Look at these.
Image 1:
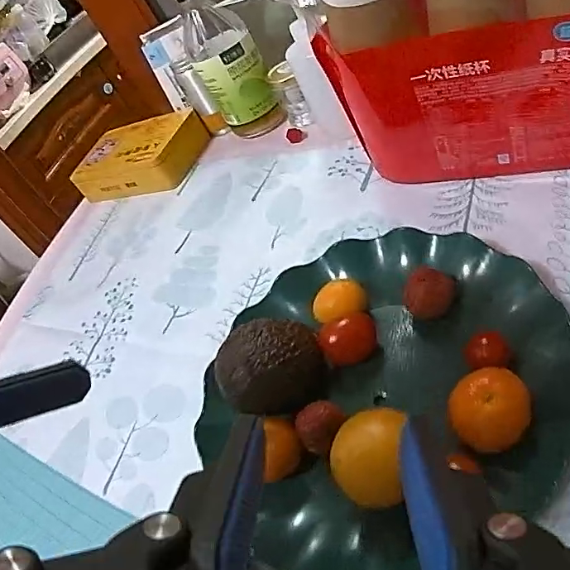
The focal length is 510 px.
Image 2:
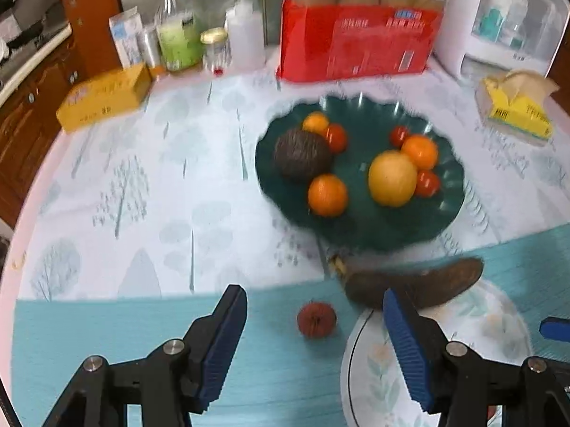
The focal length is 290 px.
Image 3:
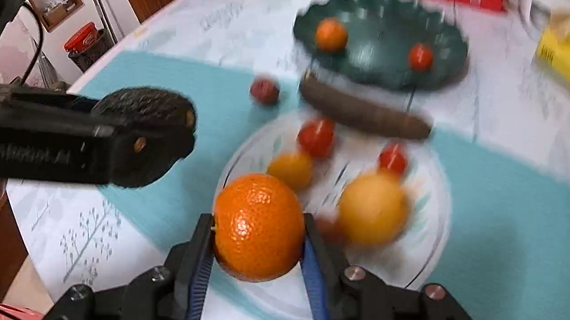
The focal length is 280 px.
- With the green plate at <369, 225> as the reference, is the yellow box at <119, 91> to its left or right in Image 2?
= left
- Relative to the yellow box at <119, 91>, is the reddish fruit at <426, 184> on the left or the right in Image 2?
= right
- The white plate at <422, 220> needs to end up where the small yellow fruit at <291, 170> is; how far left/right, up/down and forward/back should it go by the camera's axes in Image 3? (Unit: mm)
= left by 103; up by 40; forward by 29
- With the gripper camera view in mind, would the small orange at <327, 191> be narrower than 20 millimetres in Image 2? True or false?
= false
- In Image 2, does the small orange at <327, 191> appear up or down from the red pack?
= down
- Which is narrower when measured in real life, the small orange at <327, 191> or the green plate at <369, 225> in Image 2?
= small orange
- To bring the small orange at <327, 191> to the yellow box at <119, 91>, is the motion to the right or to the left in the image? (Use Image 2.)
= left
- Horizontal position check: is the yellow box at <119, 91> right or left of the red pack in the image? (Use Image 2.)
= left
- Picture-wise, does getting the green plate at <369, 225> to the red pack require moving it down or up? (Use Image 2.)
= up
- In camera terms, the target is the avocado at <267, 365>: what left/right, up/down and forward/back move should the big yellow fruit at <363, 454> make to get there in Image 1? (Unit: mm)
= left by 53; up by 39; forward by 48
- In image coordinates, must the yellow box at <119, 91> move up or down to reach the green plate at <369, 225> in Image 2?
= down
